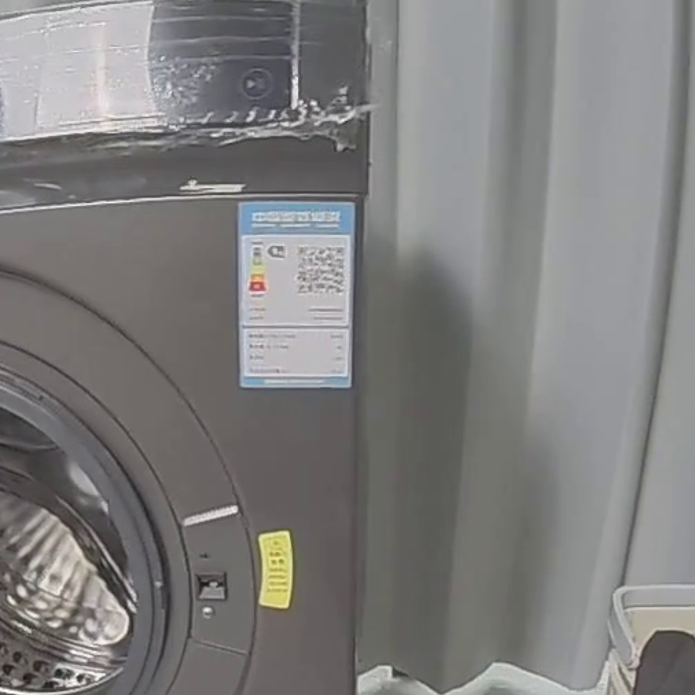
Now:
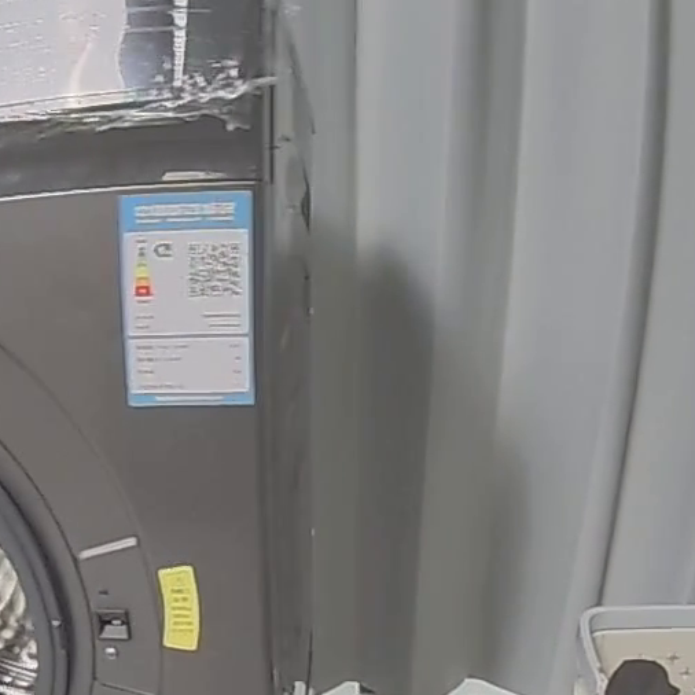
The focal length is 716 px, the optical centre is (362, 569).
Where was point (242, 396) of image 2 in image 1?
[341, 380]
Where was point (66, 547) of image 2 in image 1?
[171, 514]
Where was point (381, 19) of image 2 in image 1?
[422, 36]
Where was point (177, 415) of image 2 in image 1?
[283, 396]
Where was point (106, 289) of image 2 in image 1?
[224, 283]
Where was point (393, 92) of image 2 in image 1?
[434, 105]
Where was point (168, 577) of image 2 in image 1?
[266, 541]
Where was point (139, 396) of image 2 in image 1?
[249, 378]
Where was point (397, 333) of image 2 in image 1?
[436, 331]
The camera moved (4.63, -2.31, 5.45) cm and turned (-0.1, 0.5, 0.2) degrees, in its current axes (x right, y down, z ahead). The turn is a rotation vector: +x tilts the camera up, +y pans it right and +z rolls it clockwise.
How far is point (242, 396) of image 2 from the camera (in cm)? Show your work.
Same point in image 1: (341, 380)
Lens distortion: small
Without the rotation = (341, 380) rotated by (0.1, -0.5, -0.2) degrees = (334, 379)
Disparity in x = 334 − 242 = 92 px
Pixels from centre = 334 − 362 = -28 px
Depth = (focal length × move right − pixels from centre × move ahead) / disparity = (716 × 4.63 − (-28) × 5.45) / 92 = (3315.08 − (-152.6)) / 92 = 3467.68 / 92 = 37.7 cm
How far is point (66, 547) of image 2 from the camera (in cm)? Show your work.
Same point in image 1: (171, 514)
Lens distortion: too large to triangulate
Estimated depth ≈ 41.2 cm
